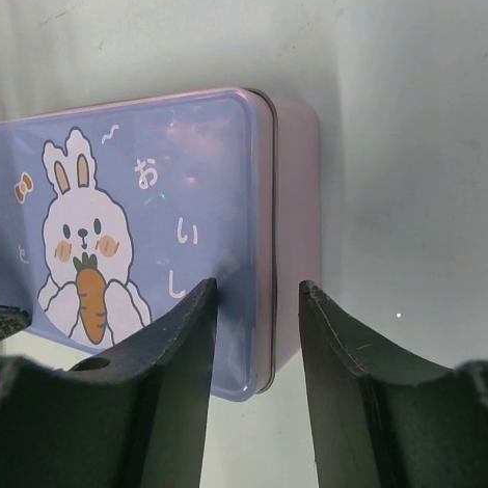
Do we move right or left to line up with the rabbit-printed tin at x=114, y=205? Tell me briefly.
Left, I think.
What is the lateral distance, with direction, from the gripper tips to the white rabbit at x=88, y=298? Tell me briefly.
Roughly 3.2 inches left for the white rabbit at x=88, y=298.
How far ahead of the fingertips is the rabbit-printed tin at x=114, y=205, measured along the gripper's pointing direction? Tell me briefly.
1.6 inches in the pointing direction.
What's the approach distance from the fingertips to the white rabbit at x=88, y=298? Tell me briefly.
Approximately 0.7 inches.
